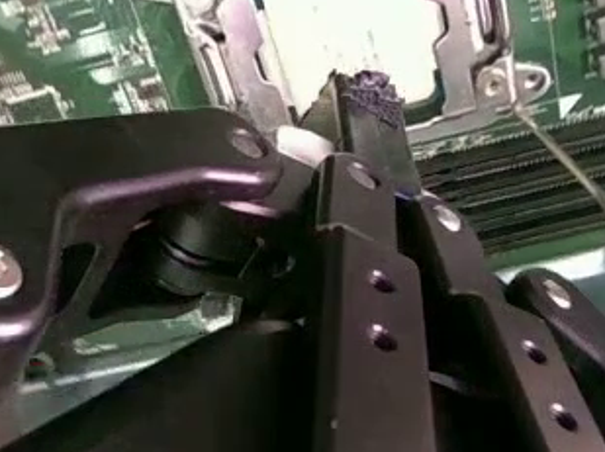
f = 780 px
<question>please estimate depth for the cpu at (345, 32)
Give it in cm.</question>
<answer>19.9 cm</answer>
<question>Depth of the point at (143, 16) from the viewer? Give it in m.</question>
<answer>0.205 m</answer>
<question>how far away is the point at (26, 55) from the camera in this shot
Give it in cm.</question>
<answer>21.1 cm</answer>
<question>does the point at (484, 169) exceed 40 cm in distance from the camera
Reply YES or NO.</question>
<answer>NO</answer>
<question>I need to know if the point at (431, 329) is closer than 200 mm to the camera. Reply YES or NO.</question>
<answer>YES</answer>
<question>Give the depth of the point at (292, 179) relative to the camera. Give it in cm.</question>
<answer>12.3 cm</answer>
